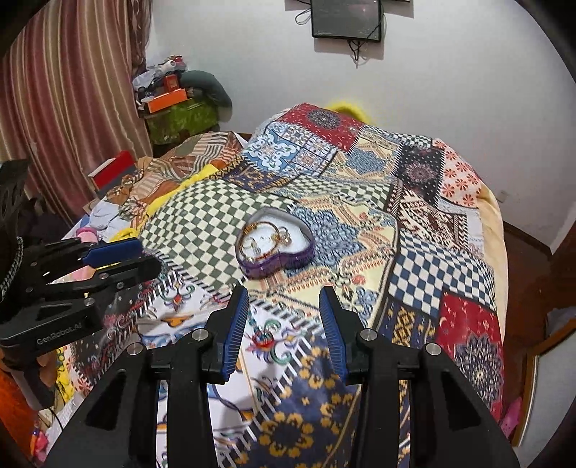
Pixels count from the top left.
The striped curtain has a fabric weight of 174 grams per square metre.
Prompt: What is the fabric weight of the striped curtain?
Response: 174 grams per square metre

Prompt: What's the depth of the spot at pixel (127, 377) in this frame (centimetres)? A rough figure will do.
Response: 5

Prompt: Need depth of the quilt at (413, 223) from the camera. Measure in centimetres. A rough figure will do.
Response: 35

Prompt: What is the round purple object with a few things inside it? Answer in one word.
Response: Bowl

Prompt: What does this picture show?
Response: Black robot grippers reach over a bed covered with a patchwork quilt, on which a purple bowl holding a few items sits.

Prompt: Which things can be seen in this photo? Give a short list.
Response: Quilt, purple bowl, curtain, robot grippers, clutter

